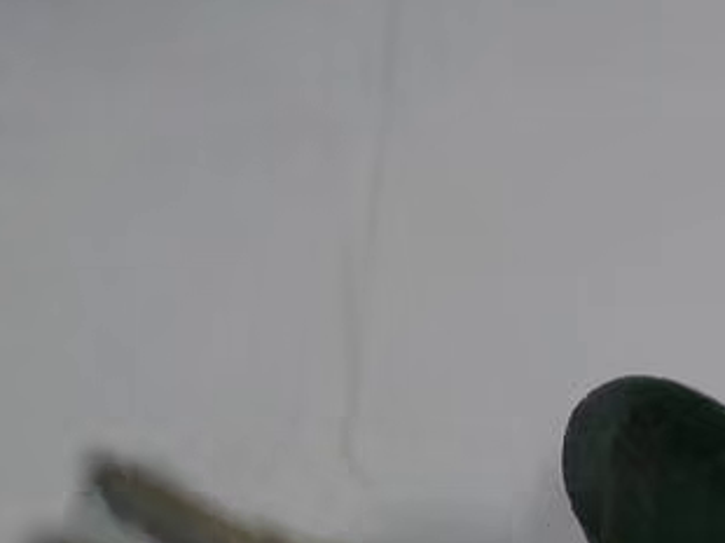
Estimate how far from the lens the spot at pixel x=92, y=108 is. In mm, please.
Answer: It's 221 mm away.
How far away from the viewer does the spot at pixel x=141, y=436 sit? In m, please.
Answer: Roughly 0.146 m.
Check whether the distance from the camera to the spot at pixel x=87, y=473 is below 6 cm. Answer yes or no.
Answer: No.
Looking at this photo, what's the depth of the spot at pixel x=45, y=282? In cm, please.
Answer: 17.4 cm or so.
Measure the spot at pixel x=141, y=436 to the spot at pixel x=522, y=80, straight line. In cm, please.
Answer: They're about 13.8 cm apart.
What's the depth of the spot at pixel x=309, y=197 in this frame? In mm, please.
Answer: 199 mm from the camera.
